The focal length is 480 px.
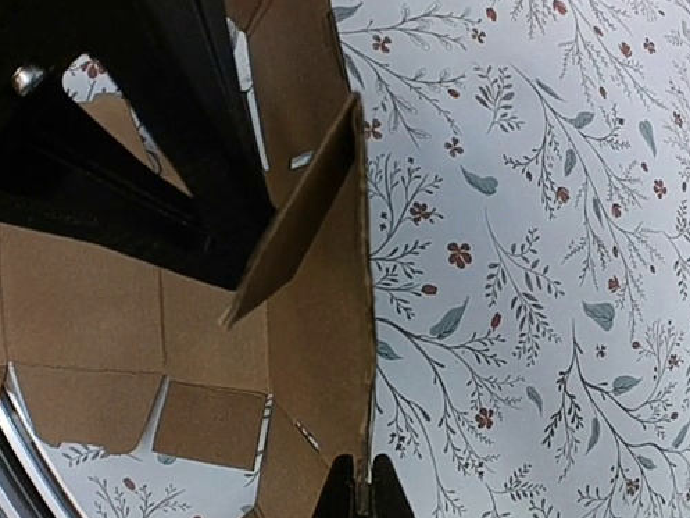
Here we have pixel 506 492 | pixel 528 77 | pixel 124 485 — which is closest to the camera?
pixel 124 485

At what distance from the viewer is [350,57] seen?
0.282m

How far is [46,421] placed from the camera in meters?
0.220

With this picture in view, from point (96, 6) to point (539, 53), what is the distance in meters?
0.345

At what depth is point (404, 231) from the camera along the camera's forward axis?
27.9 centimetres

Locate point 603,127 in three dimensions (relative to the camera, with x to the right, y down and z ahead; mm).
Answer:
(201, -100, 320)

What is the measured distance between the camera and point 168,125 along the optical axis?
66mm

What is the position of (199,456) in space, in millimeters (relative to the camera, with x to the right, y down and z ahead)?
(-76, 103, 225)

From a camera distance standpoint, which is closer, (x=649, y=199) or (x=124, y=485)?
(x=124, y=485)

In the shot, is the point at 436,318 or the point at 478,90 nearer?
the point at 436,318

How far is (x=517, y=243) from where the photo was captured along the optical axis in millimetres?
293

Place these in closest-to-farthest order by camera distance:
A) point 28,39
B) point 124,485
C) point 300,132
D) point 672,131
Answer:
1. point 28,39
2. point 300,132
3. point 124,485
4. point 672,131

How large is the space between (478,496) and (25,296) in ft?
0.971

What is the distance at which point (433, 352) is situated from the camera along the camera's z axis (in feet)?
0.905

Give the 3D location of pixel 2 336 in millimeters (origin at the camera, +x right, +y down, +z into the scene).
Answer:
(-192, 46, 216)

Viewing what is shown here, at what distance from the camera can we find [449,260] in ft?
0.927

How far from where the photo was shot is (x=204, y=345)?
9.23 inches

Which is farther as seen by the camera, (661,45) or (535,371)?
(661,45)

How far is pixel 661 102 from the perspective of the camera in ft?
1.115

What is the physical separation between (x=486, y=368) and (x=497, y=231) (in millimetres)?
87

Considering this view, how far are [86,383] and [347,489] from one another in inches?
8.02

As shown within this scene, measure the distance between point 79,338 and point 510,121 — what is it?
29.9 cm

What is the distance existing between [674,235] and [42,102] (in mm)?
417
